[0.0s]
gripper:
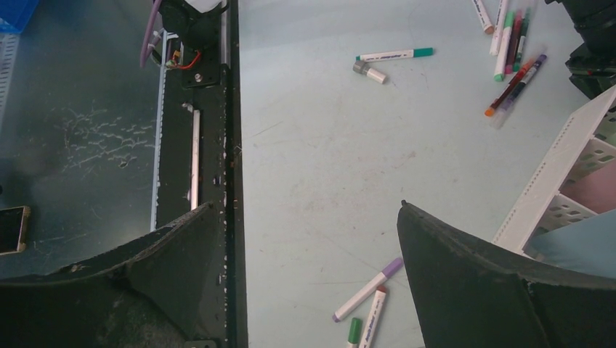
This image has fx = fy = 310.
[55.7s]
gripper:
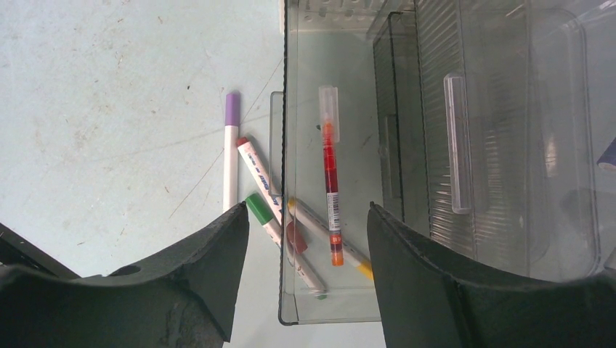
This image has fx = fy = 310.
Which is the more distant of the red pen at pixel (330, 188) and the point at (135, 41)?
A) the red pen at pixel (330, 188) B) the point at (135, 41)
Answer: B
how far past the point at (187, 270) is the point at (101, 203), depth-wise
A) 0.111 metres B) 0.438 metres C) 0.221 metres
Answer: C
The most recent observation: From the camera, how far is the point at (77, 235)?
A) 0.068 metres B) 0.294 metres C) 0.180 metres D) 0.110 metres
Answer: B
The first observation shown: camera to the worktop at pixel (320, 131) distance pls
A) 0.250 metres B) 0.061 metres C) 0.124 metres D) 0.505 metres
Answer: D
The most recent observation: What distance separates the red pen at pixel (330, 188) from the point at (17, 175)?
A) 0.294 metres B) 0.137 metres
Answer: A
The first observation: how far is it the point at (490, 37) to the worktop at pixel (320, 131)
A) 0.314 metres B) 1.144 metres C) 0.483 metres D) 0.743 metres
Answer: A
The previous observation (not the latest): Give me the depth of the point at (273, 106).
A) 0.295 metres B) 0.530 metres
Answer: B
